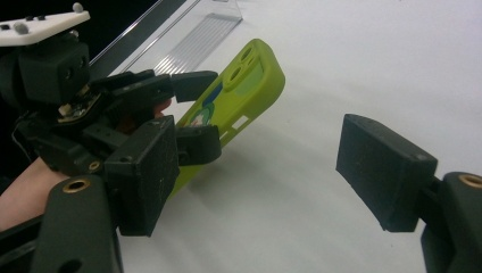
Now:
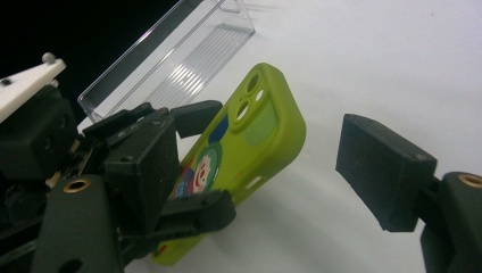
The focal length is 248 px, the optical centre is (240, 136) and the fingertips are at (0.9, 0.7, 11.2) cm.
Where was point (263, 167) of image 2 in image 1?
[248, 107]
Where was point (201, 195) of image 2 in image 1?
[195, 127]
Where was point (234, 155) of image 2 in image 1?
[224, 106]
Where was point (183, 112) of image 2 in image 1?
[183, 77]
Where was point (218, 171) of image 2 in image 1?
[209, 121]
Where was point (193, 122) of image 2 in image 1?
[191, 88]
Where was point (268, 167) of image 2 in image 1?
[253, 107]
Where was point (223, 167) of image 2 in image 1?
[213, 118]
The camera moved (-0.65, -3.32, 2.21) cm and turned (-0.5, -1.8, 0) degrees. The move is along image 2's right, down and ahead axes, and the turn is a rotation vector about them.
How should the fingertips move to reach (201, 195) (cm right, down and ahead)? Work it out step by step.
In image 1: (195, 127)
Lens distortion: small
With the camera's turn undone = (195, 127) rotated by (0.5, 1.8, 0) degrees = (203, 125)
Parallax in y = 125 - 195 = -70 px
Pixels from centre = 125 - 136 = -11 px
Depth = (focal length * move down - pixels from centre * move ahead) / parallax = (248 * (-3.32) - (-11) * 2.21) / (-70) = (-823.36 - (-24.31)) / (-70) = -799.05 / (-70) = 11.4 cm
Right of the camera = (x - centre x) * depth / focal length = (201 - 240) * 11.4 / 248 = -1.8 cm
Down from the camera = (y - centre y) * depth / focal length = (195 - 136) * 11.4 / 248 = 2.7 cm
Offset = (right, down, depth) - fingertips = (-1.8, 2.7, 11.4) - (0.9, 0.7, 11.2) = (-2.7, 2.0, 0.2) cm
Would closing now pinch that exact spot? no
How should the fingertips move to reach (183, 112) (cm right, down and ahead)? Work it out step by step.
In image 1: (183, 77)
Lens distortion: small
With the camera's turn undone = (183, 77) rotated by (0.5, 1.8, 0) degrees = (191, 75)
Parallax in y = 75 - 112 = -37 px
Pixels from centre = 75 - 136 = -61 px
Depth = (focal length * move down - pixels from centre * move ahead) / parallax = (248 * (-3.32) - (-61) * 2.21) / (-37) = (-823.36 - (-134.81)) / (-37) = -688.55 / (-37) = 18.6 cm
Right of the camera = (x - centre x) * depth / focal length = (183 - 240) * 18.6 / 248 = -4.3 cm
Down from the camera = (y - centre y) * depth / focal length = (112 - 136) * 18.6 / 248 = -1.8 cm
Offset = (right, down, depth) - fingertips = (-4.3, -1.8, 18.6) - (0.9, 0.7, 11.2) = (-5.2, -2.5, 7.4) cm
Would closing now pinch that exact spot? no
